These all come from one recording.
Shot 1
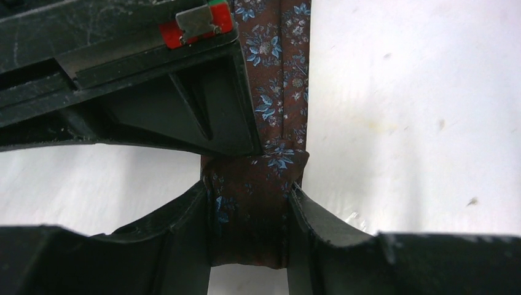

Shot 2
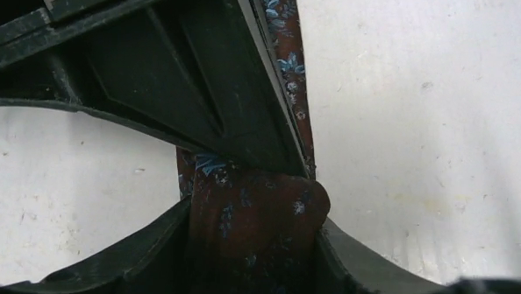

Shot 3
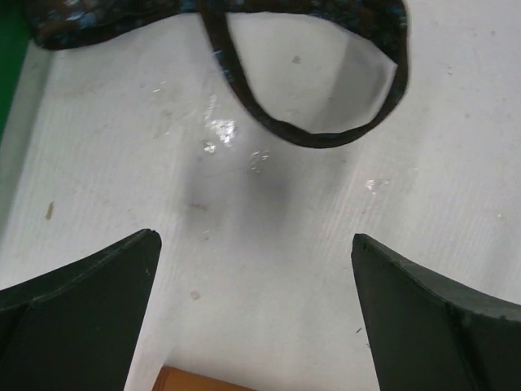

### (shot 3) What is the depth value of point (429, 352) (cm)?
8 cm

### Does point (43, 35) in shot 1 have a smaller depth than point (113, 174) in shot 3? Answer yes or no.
Yes

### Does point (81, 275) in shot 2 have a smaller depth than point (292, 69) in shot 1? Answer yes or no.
Yes

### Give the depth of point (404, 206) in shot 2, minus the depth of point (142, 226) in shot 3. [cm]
-8 cm

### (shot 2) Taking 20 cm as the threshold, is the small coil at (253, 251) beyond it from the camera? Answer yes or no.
No

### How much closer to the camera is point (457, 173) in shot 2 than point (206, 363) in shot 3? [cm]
10 cm

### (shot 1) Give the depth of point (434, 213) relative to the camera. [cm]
16 cm

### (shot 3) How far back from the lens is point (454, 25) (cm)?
21 cm

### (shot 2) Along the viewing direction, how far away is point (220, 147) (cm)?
13 cm

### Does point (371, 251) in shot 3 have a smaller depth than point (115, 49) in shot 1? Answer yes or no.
No

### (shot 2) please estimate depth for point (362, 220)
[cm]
15 cm

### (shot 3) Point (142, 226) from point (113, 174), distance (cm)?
4 cm

